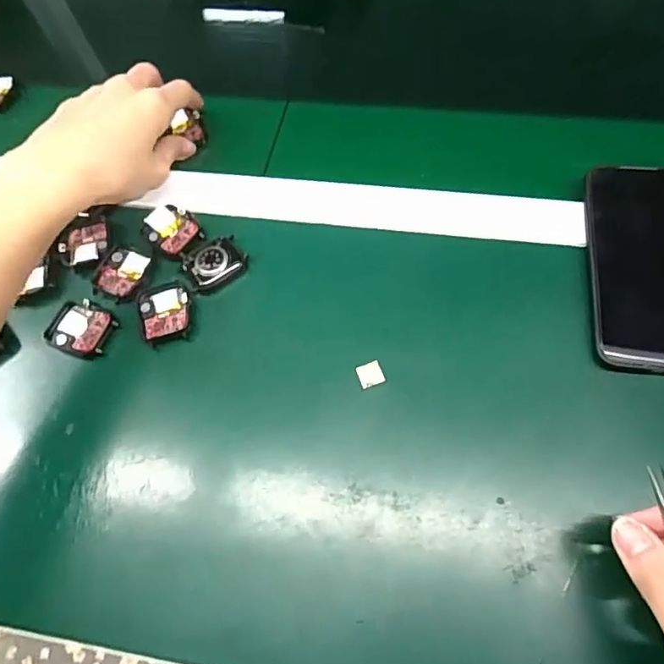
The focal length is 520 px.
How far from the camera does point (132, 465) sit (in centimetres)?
35.1

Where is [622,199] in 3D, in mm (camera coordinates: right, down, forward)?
(216, -99, 368)

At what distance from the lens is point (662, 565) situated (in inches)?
9.05

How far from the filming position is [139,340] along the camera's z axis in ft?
1.246

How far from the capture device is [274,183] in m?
0.432

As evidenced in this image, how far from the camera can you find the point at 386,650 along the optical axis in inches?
11.49

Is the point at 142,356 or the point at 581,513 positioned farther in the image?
the point at 142,356

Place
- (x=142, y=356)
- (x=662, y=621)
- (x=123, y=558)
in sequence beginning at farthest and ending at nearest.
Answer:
(x=142, y=356), (x=123, y=558), (x=662, y=621)

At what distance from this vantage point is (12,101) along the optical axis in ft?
1.715

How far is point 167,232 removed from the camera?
16.25 inches

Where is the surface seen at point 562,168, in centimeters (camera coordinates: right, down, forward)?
(26.8, -18.9, 57.7)

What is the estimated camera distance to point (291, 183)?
0.432 m

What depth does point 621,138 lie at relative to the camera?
1.708 ft

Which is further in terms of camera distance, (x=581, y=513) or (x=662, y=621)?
(x=581, y=513)

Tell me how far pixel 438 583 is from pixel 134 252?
31.6cm

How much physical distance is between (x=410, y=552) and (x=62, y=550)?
0.689 ft

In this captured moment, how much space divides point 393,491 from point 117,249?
0.276 m

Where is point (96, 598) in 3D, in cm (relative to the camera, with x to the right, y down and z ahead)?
(-13.7, 15.5, 31.9)

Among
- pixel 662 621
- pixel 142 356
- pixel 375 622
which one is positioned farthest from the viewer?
pixel 142 356

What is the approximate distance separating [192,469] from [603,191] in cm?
35.5

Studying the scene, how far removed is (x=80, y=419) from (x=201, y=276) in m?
0.127

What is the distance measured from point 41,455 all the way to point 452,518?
26.8cm
